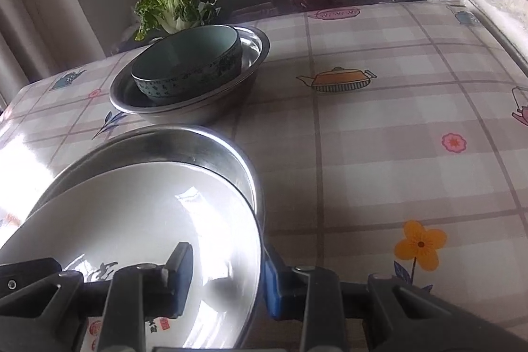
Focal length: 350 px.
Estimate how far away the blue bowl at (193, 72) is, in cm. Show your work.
Actual span ≈ 10.4 cm
Edges: (137, 84), (240, 43)
Span in pixels = √((240 − 137)² + (84 − 43)²) = 111 px
Depth = focal length × actual span / span in pixels = 350 × 10.4 / 111 = 32.8 cm
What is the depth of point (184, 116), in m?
0.308
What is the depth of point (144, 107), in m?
0.303
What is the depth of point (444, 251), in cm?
18.0
